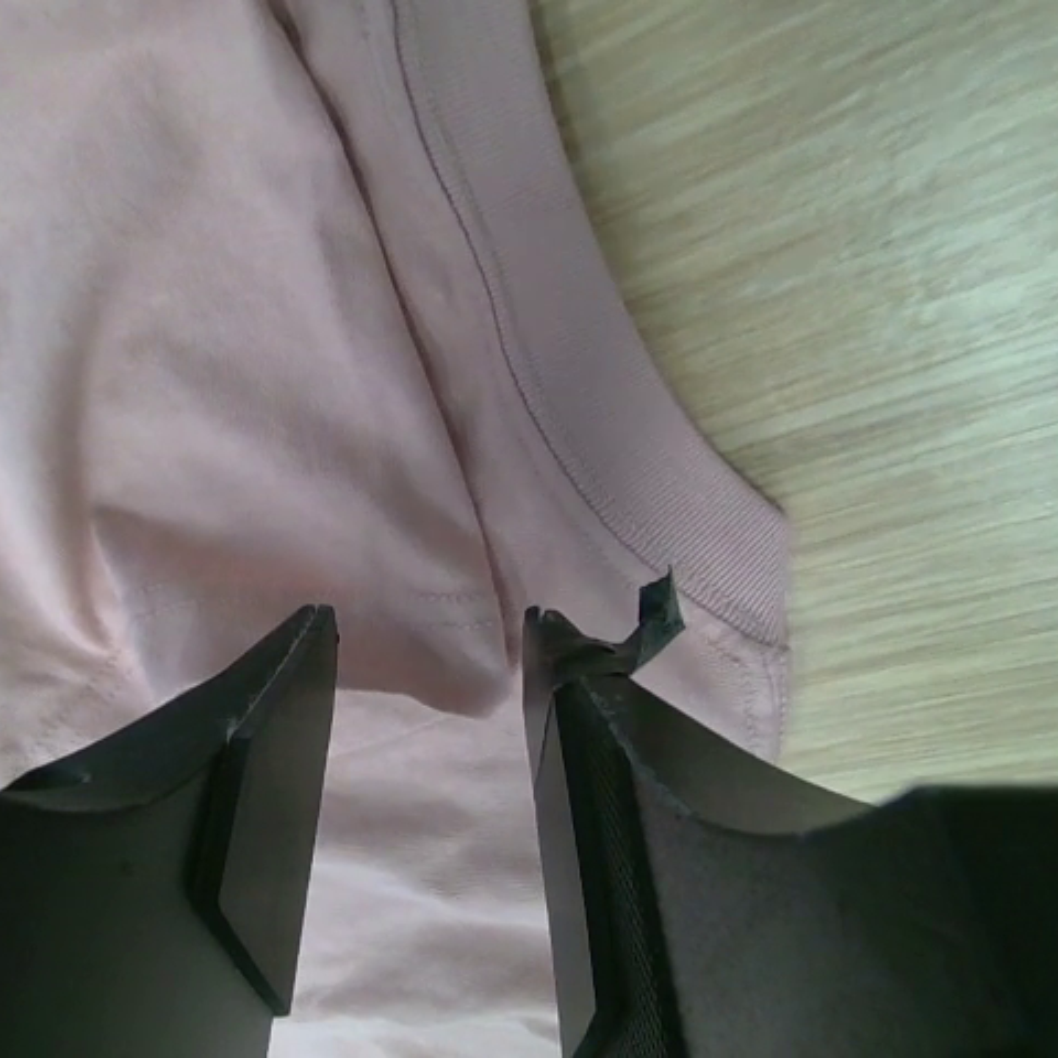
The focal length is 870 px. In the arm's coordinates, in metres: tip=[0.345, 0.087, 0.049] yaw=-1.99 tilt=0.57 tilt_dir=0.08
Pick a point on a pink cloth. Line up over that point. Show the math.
Pink cloth: at (166, 325)
Spot straight below the gripper: (474, 560)
Offset right in the picture ≈ -0.066 m
Offset up in the picture ≈ 0.045 m
Picture right, in the arm's axes = (cos(yaw), sin(yaw)) = (cos(-1.99), sin(-1.99)) = (-0.407, -0.913)
Picture up, in the arm's axes = (-sin(yaw), cos(yaw)) = (0.913, -0.407)
Move = offset right × picture right + offset up × picture up = -0.066 × (-0.407, -0.913) + 0.045 × (0.913, -0.407) = (0.068, 0.042) m
Target = tip + move = (0.345, 0.087) + (0.068, 0.042) = (0.413, 0.129) m
Length of the move = √(0.068² + 0.042²) = 0.080 m
Lined up to begin with (within 0.02 m)? 0.080 ≥ 0.02, so no
